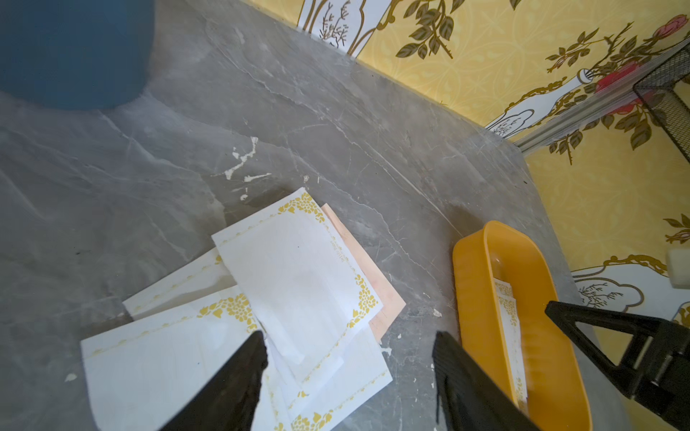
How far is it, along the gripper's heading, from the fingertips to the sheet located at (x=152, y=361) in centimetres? 3.9 cm
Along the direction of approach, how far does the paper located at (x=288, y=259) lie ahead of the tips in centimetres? 11.7 cm
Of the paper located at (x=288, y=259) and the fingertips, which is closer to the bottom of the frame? the fingertips
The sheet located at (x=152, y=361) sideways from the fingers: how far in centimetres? left by 13.2 cm
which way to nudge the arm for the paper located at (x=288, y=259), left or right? left
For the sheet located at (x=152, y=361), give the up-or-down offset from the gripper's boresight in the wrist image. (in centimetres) down by 7.2 cm
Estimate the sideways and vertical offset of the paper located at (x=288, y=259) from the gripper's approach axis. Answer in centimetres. left by 5.4 cm, then down by 5.2 cm
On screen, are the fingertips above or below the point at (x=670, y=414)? above
